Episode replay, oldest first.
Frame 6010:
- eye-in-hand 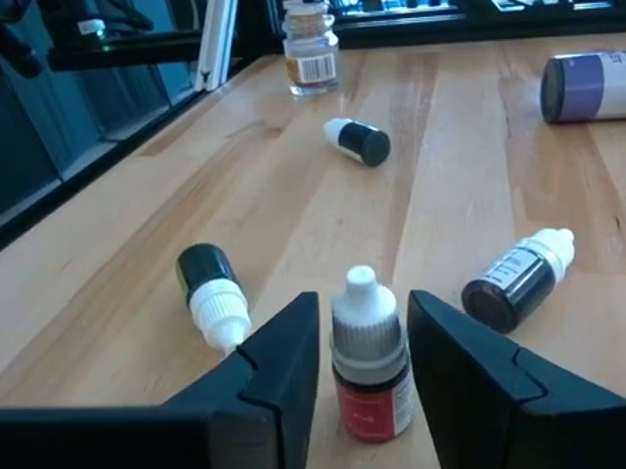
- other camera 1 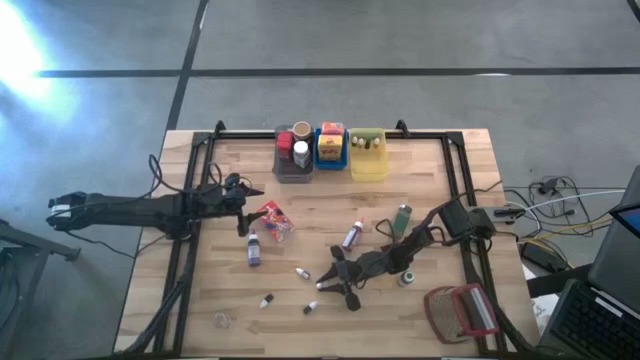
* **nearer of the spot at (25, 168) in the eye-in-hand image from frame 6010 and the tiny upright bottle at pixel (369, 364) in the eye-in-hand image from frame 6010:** The tiny upright bottle at pixel (369, 364) in the eye-in-hand image from frame 6010
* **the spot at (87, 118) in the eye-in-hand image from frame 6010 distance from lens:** 2.57 metres
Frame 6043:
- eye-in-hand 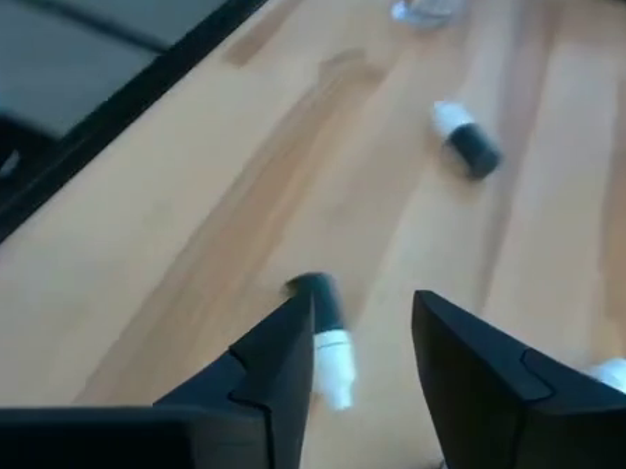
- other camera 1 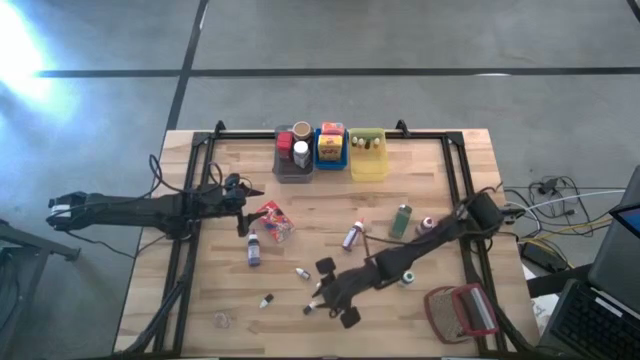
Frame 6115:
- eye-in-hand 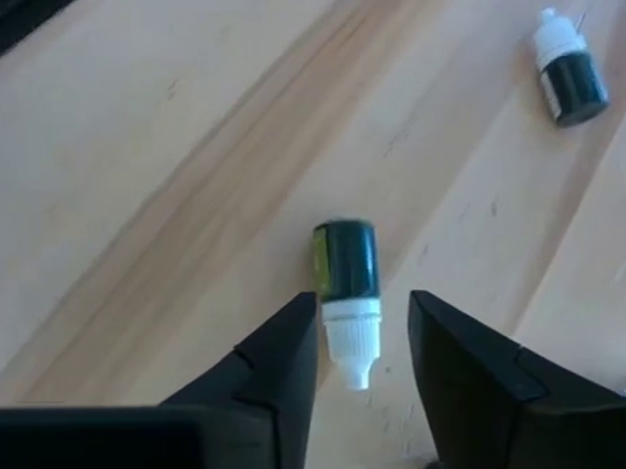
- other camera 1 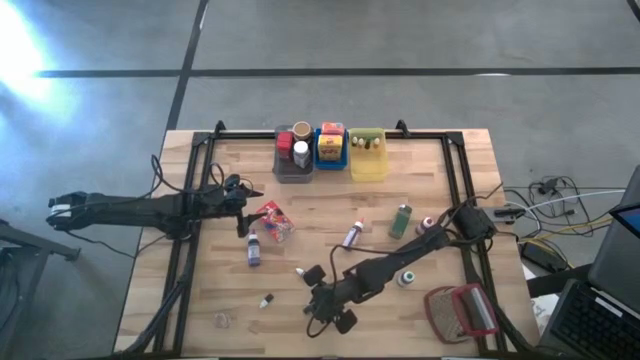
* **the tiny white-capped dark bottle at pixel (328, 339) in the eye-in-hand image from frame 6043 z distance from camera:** 0.16 metres
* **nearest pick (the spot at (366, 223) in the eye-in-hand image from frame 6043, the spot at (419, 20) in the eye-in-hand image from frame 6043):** The spot at (366, 223) in the eye-in-hand image from frame 6043
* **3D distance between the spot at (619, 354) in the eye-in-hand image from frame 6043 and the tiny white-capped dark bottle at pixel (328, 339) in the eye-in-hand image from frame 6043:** 0.12 metres
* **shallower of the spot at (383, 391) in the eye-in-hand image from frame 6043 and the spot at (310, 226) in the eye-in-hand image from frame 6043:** The spot at (383, 391) in the eye-in-hand image from frame 6043
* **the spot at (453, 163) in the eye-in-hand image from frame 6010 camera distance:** 0.23 metres
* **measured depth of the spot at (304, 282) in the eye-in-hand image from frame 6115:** 0.14 metres
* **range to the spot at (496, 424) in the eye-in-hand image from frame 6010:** 0.06 metres
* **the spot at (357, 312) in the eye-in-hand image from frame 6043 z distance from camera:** 0.18 metres
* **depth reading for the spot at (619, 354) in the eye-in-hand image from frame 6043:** 0.18 metres
